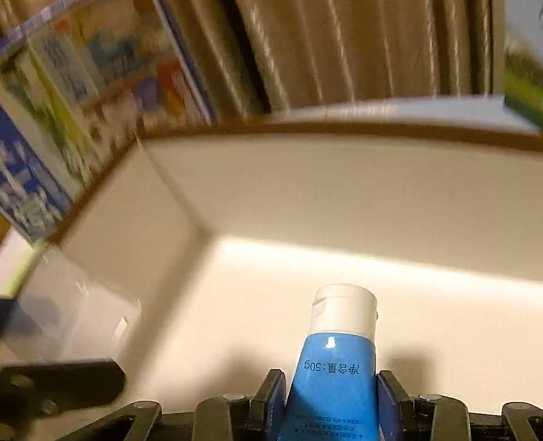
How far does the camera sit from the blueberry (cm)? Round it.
No blueberry in view, so I can't say.
